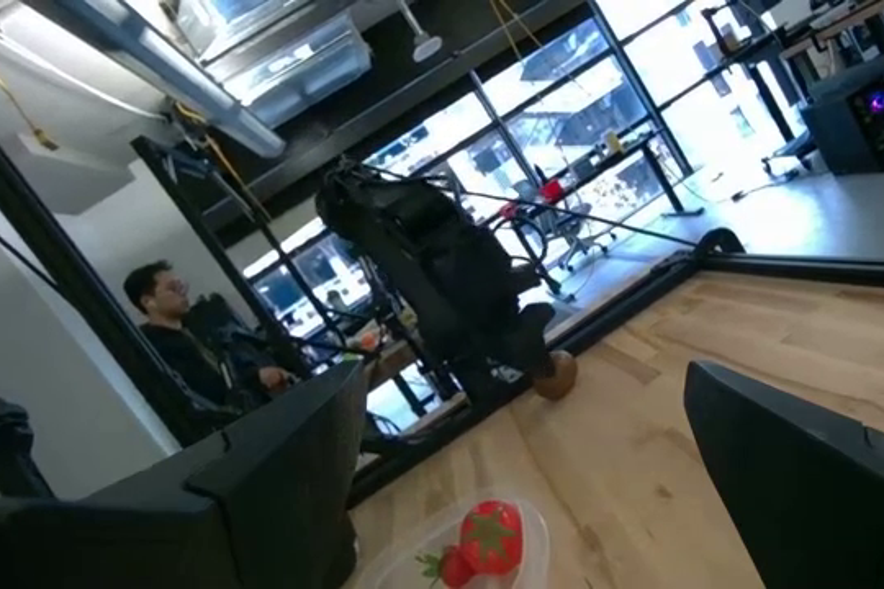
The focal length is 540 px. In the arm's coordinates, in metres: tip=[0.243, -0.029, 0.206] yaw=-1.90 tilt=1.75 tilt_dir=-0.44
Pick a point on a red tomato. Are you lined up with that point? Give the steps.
Red tomato: at (490, 529)
Spot straight below the gripper: below the image
Gap right in the image ≈ -0.120 m
Gap up in the image ≈ 0.272 m
Image right, in the arm's axes = (cos(yaw), sin(yaw)) = (cos(-1.90), sin(-1.90)) = (-0.323, -0.946)
Image up, in the arm's axes = (-sin(yaw), cos(yaw)) = (0.946, -0.323)
Move = gap right × image right + gap up × image up = -0.120 × (-0.323, -0.946) + 0.272 × (0.946, -0.323) = (0.296, 0.026) m
New position = tip + move = (0.243, -0.029) + (0.296, 0.026) = (0.539, -0.003) m
Length of the move = √(0.296² + 0.026²) = 0.297 m
Lined up (within 0.02 m)? 0.297 ≥ 0.02, so no
